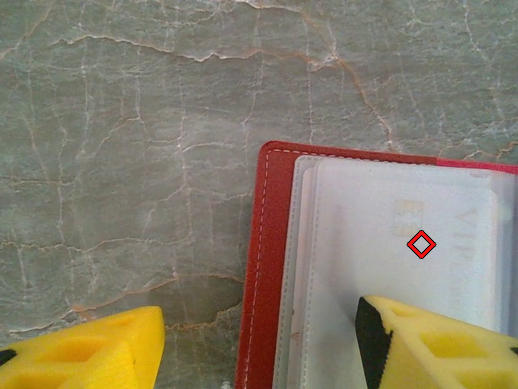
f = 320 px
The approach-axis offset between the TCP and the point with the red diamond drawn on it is 12 mm.
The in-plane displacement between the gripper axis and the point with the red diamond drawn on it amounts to 50 mm to the right and 16 mm up.
